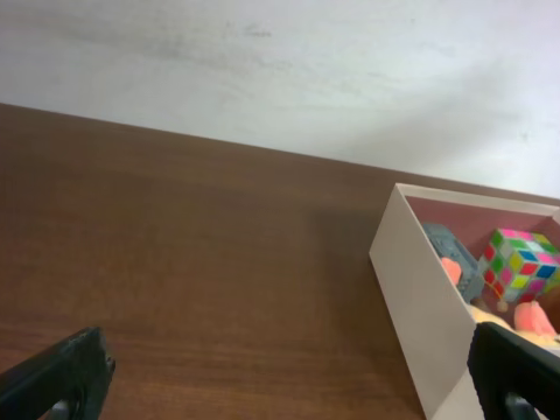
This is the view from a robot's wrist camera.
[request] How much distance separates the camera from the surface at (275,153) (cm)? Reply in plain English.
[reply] Measured from the camera, the surface at (275,153) is 60.8 cm away.
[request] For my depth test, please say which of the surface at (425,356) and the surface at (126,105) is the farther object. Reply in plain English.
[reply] Given the surface at (425,356) and the surface at (126,105), the farther one from the lens is the surface at (126,105).
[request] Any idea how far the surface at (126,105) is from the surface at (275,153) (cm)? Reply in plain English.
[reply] The surface at (126,105) and the surface at (275,153) sit about 24.2 cm from each other.
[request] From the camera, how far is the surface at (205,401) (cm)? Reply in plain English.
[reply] The estimated depth of the surface at (205,401) from the camera is 25.2 cm.
